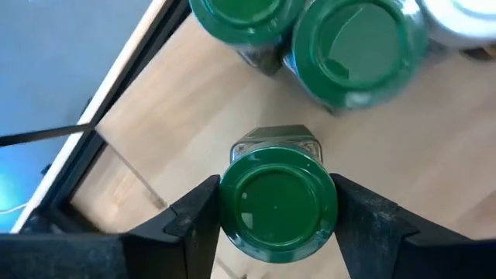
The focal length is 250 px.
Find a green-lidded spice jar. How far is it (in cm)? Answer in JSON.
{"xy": [276, 158], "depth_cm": 8.4}
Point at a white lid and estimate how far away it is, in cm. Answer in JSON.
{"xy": [465, 18], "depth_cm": 8.0}
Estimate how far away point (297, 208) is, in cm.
8.3
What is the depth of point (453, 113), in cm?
21.9
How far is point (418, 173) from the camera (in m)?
0.23
